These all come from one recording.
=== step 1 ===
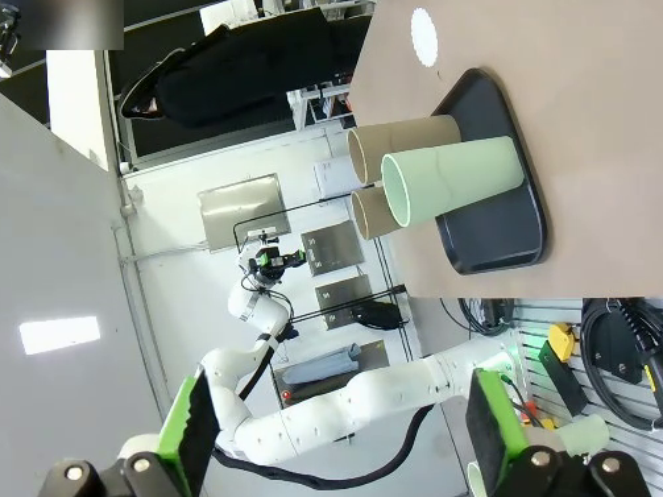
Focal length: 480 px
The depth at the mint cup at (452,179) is fifty-two centimetres.
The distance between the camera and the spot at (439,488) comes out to four hundred seven centimetres.
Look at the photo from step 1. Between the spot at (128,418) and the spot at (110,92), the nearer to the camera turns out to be the spot at (128,418).
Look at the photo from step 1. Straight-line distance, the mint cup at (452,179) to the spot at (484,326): sixty-three centimetres.
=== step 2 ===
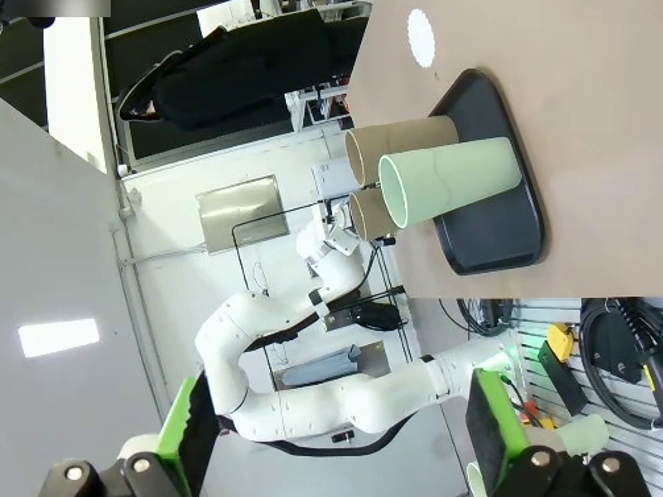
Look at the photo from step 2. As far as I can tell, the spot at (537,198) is fifty-three centimetres from the camera.
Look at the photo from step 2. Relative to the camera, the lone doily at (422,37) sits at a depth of seventy centimetres.
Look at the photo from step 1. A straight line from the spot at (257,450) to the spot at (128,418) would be two hundred sixty centimetres long.
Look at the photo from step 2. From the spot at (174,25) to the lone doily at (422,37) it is four hundred forty-four centimetres.
